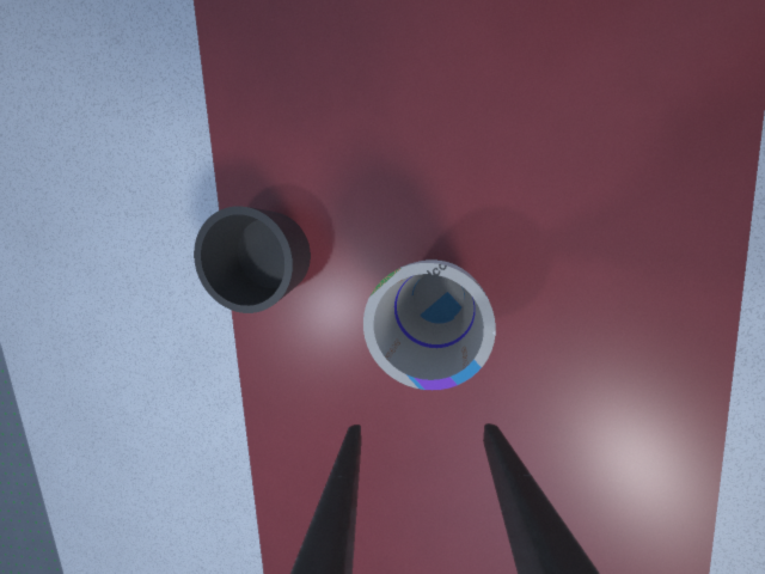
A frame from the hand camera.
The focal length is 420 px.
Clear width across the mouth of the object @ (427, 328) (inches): 2
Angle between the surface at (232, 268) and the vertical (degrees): 6
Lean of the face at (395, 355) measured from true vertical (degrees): 4
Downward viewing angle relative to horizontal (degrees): 73
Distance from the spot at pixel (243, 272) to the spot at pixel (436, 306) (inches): 5
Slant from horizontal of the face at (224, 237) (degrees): 84
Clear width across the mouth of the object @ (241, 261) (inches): 2
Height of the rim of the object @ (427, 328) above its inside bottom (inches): 2
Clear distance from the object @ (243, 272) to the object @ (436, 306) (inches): 2
